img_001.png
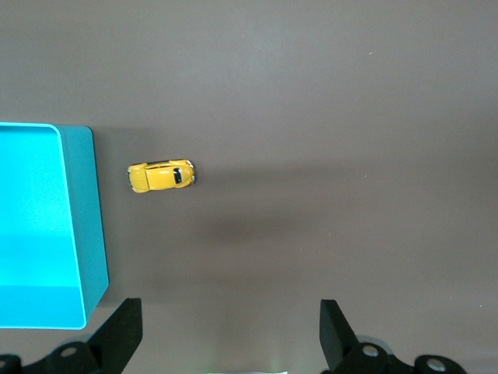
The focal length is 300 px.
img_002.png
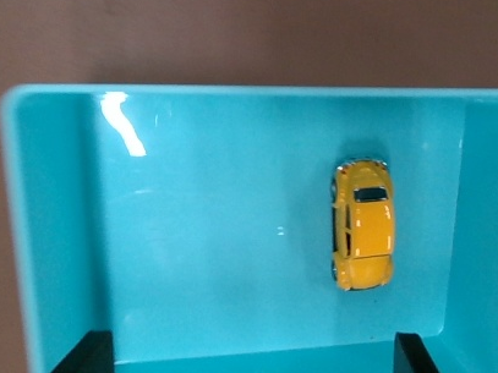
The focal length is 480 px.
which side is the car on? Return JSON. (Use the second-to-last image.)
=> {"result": "left"}
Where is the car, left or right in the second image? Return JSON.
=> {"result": "right"}
